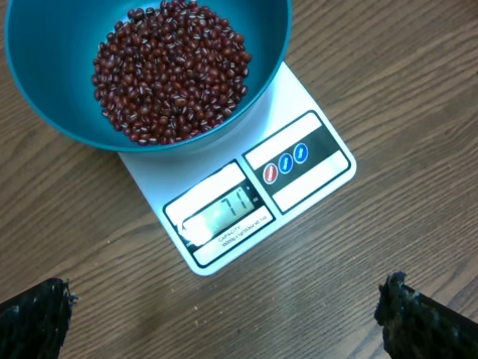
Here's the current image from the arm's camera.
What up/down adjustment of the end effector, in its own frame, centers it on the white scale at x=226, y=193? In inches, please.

down 2 in

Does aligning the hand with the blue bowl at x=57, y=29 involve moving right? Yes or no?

no

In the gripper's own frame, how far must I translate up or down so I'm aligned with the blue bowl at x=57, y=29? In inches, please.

up 3 in

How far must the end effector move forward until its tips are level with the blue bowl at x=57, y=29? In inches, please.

7 in

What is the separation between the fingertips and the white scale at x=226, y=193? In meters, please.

0.16 m

